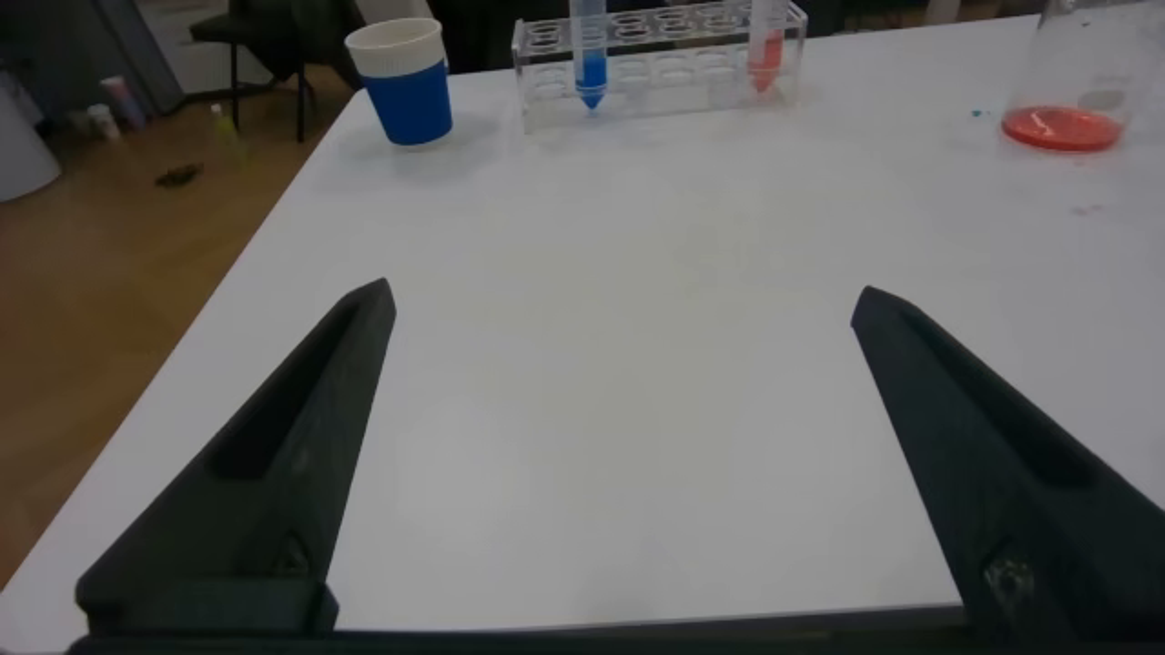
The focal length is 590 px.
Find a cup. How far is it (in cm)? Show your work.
Location: (410, 117)
Endpoints: (366, 87), (446, 77)
Size in the image = sqrt((446 - 366)^2 + (87 - 77)^2) = 81 px
Actual size: about 6.3 cm
Depth = focal length * actual size / size in the image = 590 * 6.3 / 81 = 45.9 cm
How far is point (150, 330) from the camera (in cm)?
152.8
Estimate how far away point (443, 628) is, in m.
0.217
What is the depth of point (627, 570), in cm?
22.6
